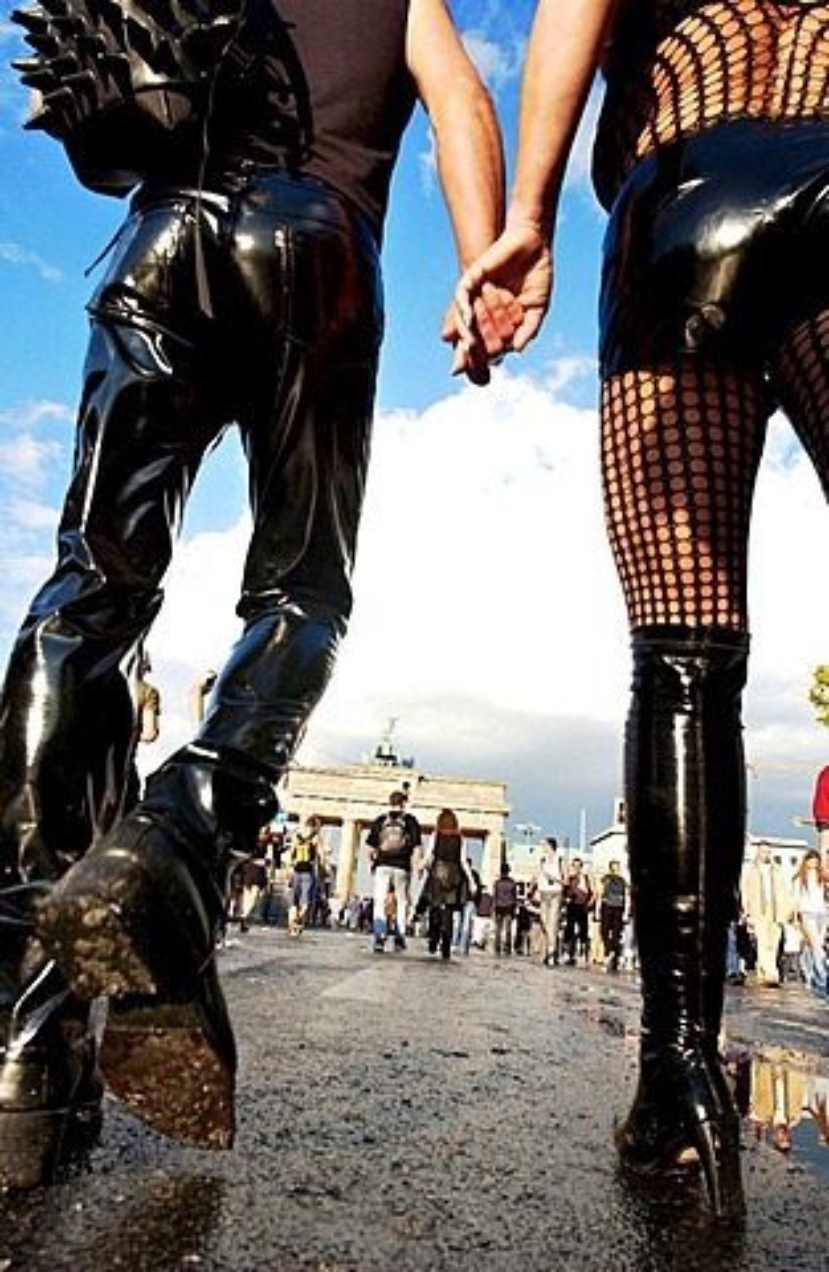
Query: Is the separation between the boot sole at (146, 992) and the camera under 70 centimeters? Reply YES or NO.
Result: NO
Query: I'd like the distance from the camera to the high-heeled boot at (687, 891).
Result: 147.7 centimeters
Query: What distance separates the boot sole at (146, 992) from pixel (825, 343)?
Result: 97.2 centimeters
